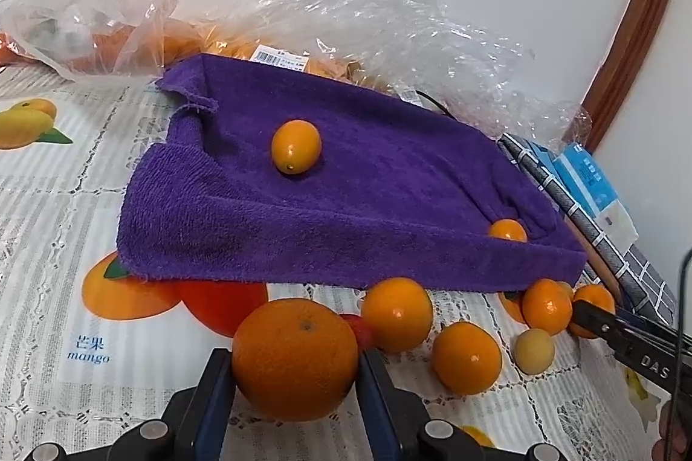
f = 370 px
Where is the purple towel at (403, 193) relative to the large orange at (295, 353) in the image, left or right? Right.
The red fruit at (366, 332) is the target. Does the purple towel at (403, 193) need to go farther from the camera or closer to it to reach it? Answer with one word. Closer.
in the photo, does the red fruit at (366, 332) have to go down or up to get to the purple towel at (403, 193)? Up.
Toward the purple towel at (403, 193): does the large orange at (295, 353) go closer to the camera or farther from the camera? Farther.
Picture-wise, does getting the large orange at (295, 353) to the purple towel at (403, 193) require moving it down or up? Up.
